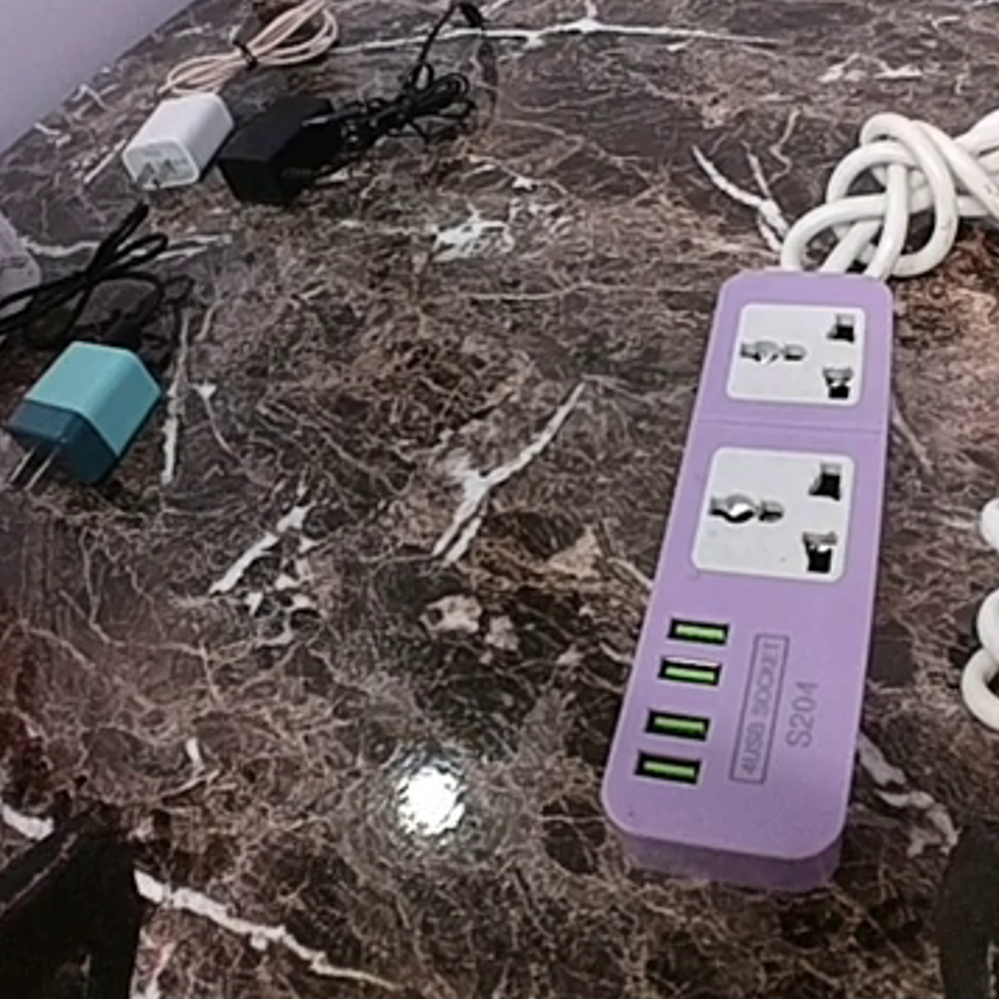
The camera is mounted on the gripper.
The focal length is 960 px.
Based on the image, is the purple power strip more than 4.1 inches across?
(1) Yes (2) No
(2) No
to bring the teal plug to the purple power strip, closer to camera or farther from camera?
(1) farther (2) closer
(2) closer
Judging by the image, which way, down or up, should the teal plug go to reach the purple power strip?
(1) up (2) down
(2) down
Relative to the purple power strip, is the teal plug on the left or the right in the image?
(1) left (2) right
(1) left
